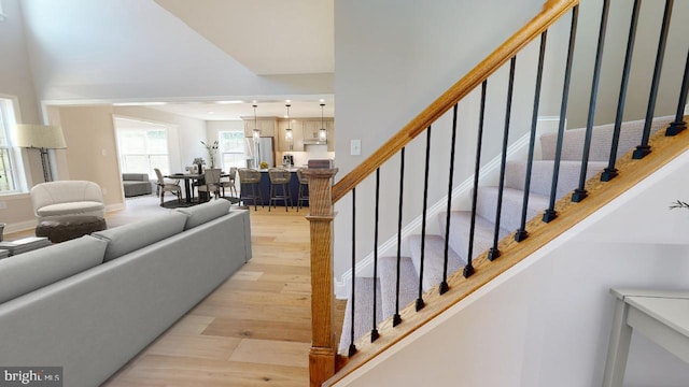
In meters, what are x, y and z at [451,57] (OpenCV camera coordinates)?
(0.83, -1.06, 2.07)

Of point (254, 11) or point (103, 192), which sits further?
point (103, 192)

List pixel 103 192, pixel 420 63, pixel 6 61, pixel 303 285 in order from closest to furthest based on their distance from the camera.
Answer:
pixel 420 63 < pixel 303 285 < pixel 6 61 < pixel 103 192

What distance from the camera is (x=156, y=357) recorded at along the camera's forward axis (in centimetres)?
170

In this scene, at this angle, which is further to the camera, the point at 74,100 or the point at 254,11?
the point at 74,100

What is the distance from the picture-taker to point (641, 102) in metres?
1.89

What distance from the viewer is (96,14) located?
4.68 meters

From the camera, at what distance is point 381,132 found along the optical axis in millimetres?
2127

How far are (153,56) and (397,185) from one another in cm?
506

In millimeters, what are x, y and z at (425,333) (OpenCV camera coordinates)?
(328, 567, 1071)

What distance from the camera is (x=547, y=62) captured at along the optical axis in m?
2.08

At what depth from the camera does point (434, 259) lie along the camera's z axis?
167cm

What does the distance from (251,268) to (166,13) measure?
15.4ft

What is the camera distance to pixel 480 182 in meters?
2.20

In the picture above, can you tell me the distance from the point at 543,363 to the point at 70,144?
7592mm

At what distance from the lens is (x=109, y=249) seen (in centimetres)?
164

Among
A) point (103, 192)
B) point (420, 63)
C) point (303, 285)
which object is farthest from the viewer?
point (103, 192)

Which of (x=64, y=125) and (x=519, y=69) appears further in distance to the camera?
(x=64, y=125)

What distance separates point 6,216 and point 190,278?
4770 millimetres

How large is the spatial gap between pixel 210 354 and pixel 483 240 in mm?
1854

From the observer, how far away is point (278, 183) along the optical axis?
591 centimetres

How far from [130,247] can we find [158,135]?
8.44m

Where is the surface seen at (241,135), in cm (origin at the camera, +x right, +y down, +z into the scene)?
(-378, -212, 975)
